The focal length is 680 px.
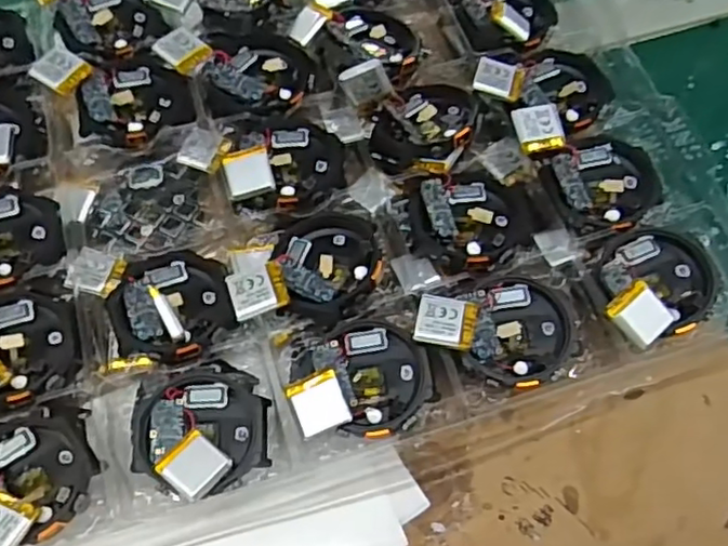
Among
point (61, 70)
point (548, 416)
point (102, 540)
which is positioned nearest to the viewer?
point (102, 540)

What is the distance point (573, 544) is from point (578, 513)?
1.3 cm

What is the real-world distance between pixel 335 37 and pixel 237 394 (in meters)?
0.188

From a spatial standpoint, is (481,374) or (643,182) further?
(643,182)

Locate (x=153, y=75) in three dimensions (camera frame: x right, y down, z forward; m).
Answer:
(-0.110, -0.101, 0.362)

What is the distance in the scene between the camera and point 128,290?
0.294 m

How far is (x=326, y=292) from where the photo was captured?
290 mm

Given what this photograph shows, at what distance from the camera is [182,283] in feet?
0.993

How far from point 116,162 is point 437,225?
162 mm

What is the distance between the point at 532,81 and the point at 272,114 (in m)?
0.133

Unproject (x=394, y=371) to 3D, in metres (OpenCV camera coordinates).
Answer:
(0.012, 0.042, 0.282)

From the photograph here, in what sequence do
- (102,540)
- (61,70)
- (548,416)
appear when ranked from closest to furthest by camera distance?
(102,540), (548,416), (61,70)

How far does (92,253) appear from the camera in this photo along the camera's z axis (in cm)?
31.5

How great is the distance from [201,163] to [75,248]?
0.073 m

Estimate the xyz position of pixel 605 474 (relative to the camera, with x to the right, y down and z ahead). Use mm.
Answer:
(105, 88, 291)

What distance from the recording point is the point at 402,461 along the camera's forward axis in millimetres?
291

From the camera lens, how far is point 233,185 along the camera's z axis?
31.7cm

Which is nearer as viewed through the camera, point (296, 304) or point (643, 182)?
point (296, 304)

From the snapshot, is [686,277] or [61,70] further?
[61,70]

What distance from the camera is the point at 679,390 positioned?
0.309 metres

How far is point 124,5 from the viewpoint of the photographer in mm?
380

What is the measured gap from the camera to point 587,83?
35.9cm

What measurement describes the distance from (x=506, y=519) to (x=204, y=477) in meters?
0.128
